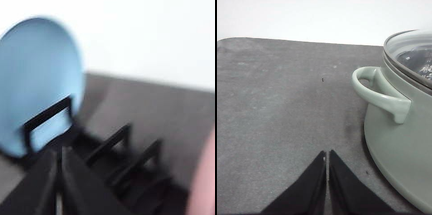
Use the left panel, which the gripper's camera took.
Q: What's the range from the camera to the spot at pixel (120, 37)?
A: Roughly 74.9 cm.
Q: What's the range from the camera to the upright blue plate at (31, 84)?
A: Roughly 55.3 cm.
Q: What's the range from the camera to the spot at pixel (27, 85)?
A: Roughly 54.6 cm.
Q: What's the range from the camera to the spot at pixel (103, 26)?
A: Roughly 74.2 cm.
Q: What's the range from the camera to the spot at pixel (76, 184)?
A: Roughly 10.1 cm.
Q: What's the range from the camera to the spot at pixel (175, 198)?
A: Roughly 52.1 cm.
